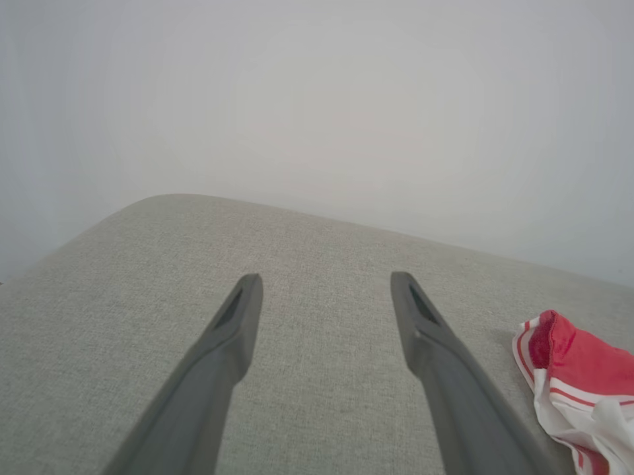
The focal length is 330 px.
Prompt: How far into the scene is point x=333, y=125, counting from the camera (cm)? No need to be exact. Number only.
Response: 56

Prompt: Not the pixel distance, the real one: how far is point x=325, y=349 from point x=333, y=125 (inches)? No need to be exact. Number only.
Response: 16

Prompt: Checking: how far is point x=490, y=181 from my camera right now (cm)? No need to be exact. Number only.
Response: 58

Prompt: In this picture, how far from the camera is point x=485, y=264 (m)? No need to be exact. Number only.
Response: 0.37

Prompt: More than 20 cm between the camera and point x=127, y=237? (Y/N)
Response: Y

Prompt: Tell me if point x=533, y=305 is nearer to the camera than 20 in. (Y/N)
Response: Y

